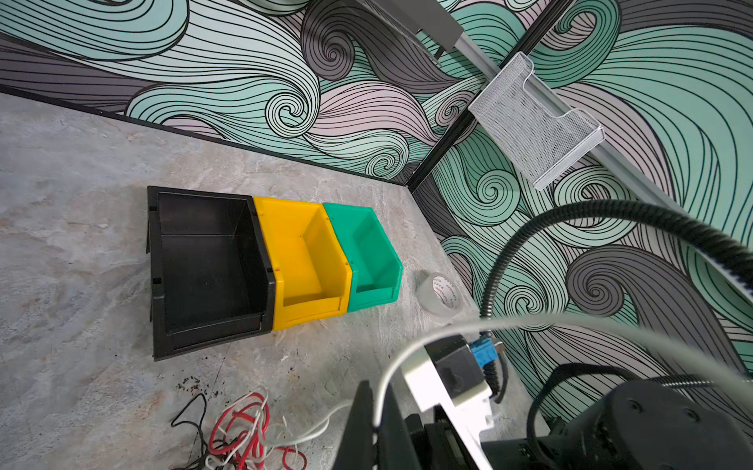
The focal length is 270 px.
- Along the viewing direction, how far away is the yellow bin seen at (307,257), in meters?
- 0.484 m.
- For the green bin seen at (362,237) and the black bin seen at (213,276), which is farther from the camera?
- The green bin.
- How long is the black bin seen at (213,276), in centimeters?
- 18.2 cm.
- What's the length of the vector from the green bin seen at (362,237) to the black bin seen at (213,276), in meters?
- 0.284 m.
